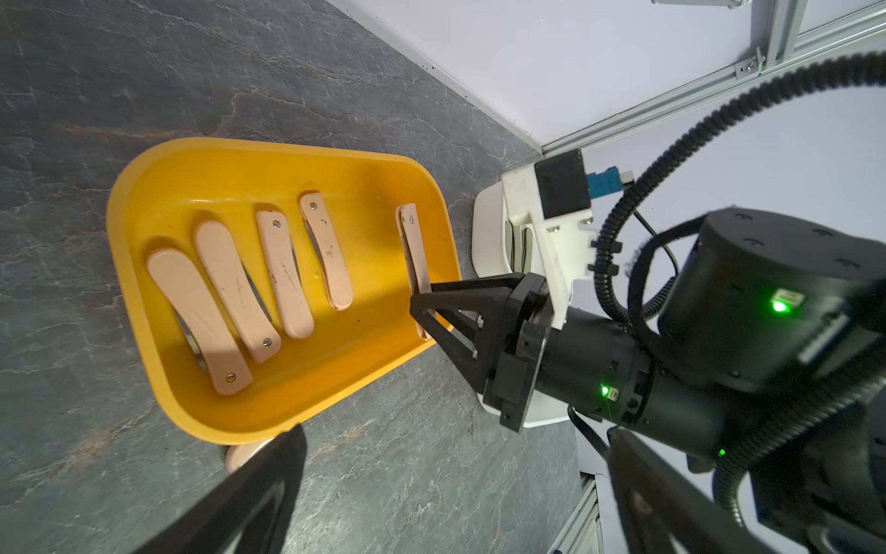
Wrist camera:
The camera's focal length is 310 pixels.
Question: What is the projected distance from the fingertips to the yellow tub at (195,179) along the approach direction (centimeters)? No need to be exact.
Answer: About 14 cm.

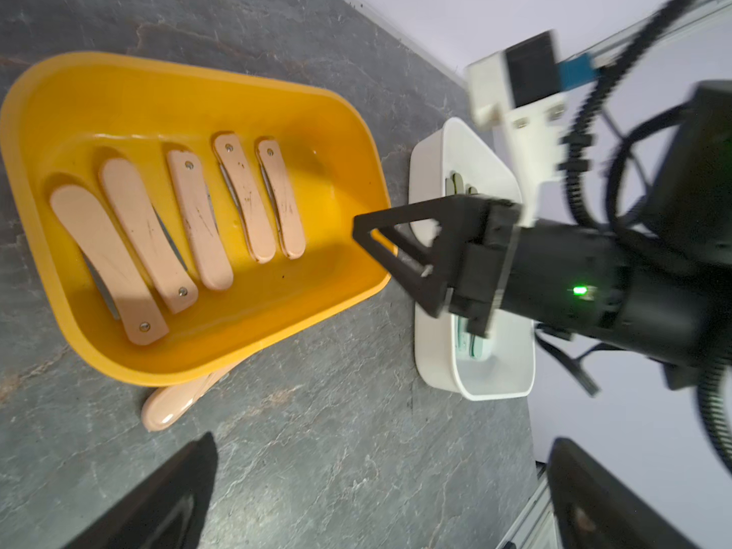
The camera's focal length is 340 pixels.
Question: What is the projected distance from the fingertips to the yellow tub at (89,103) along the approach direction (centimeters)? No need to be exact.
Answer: About 15 cm.

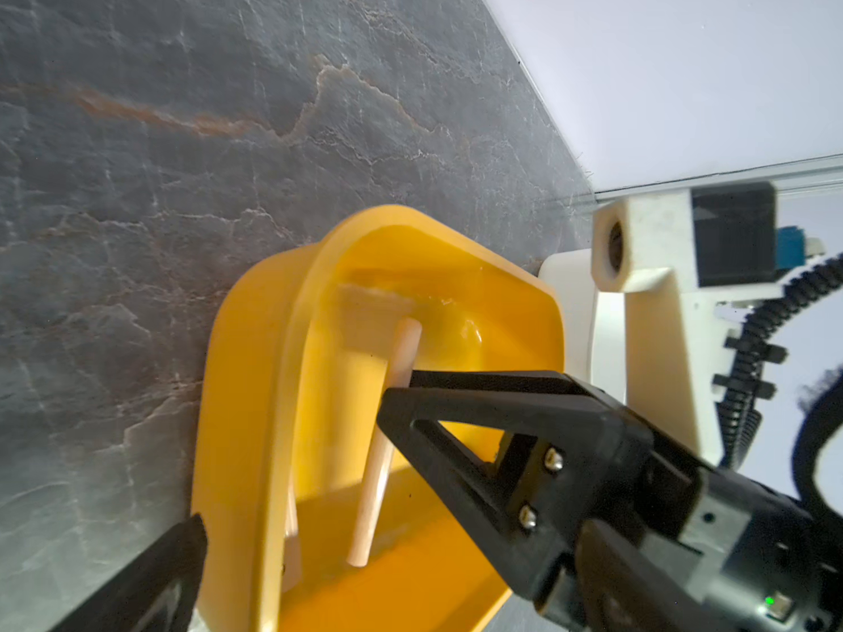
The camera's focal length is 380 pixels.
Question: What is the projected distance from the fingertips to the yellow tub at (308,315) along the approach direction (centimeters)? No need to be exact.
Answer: About 2 cm.

